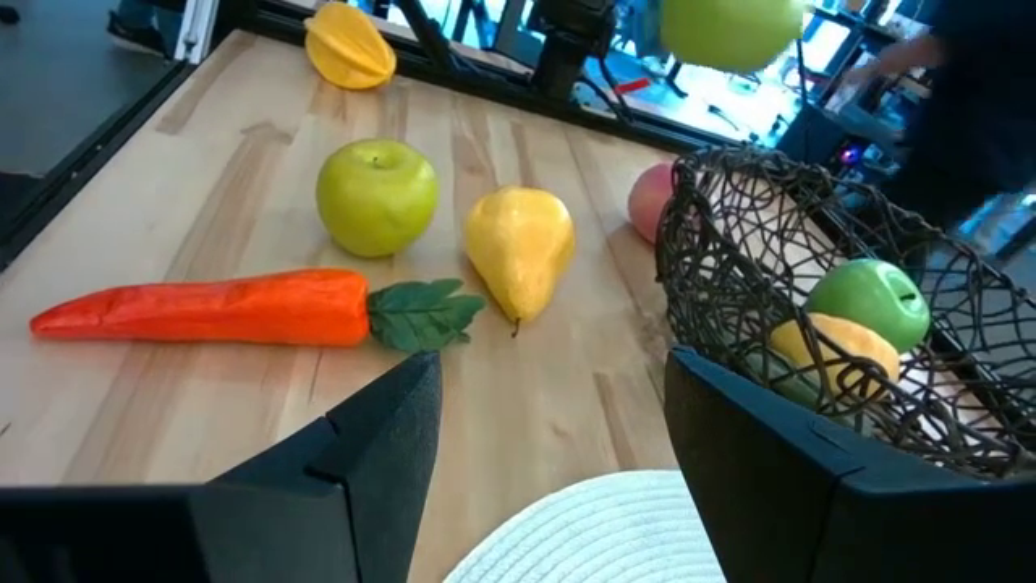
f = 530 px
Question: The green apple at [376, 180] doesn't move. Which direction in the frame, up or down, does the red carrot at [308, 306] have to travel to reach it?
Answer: up

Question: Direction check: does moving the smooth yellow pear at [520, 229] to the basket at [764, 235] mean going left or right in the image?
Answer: right

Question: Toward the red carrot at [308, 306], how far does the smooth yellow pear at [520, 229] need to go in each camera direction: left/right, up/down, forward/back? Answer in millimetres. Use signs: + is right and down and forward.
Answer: [-107, 48, -79]

